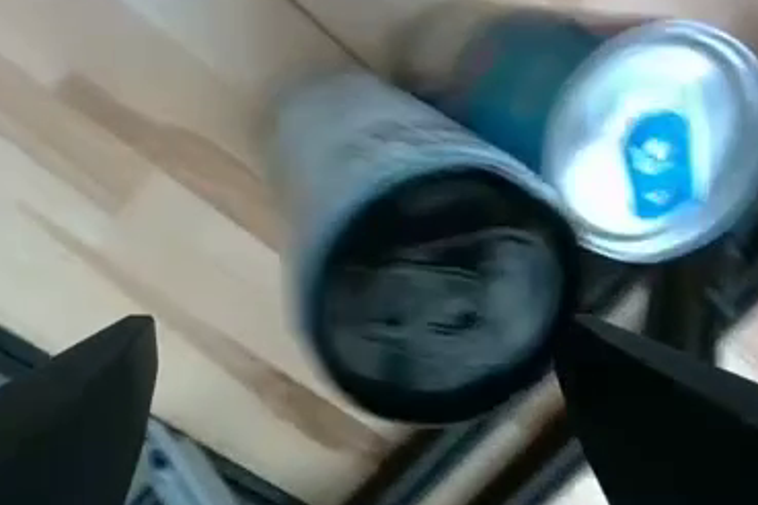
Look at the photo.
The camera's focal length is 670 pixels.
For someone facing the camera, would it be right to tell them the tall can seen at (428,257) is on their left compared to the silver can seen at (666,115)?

No.

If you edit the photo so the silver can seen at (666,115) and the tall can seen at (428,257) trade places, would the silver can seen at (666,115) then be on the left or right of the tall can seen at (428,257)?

Left.

